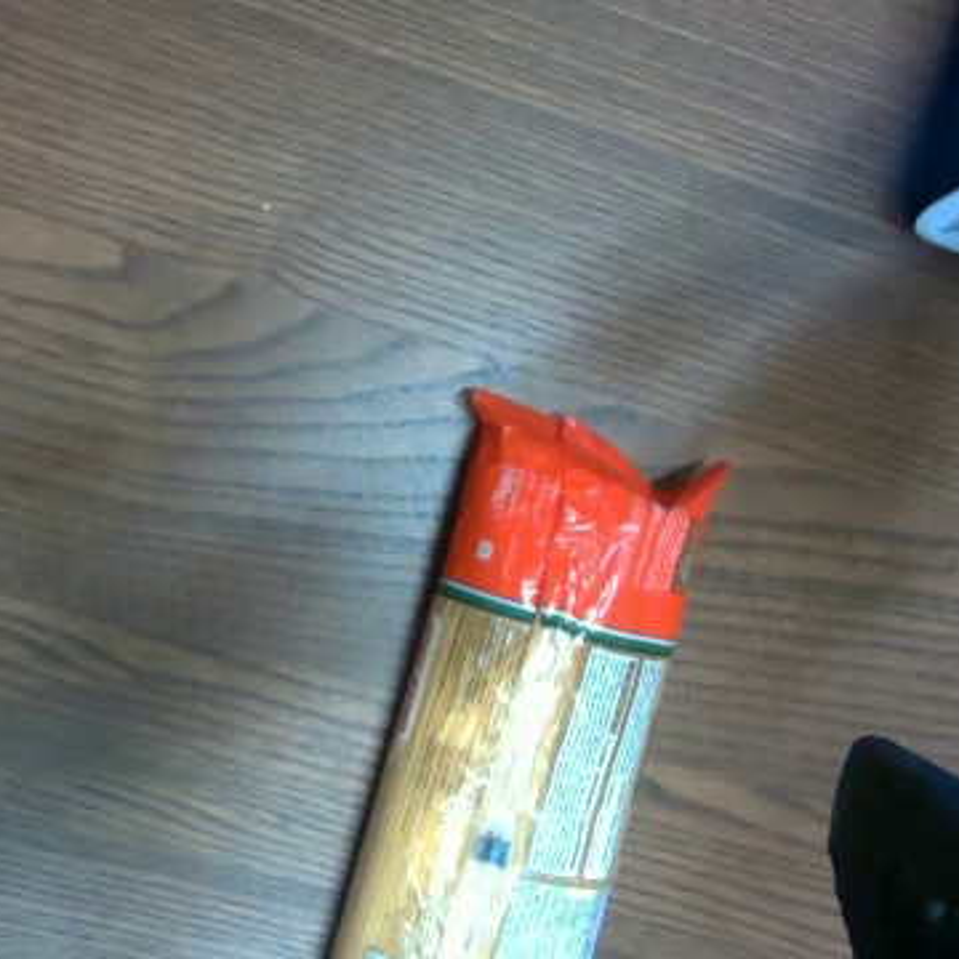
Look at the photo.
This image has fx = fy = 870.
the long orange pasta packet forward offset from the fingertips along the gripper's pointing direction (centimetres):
15.5
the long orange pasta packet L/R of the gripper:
right
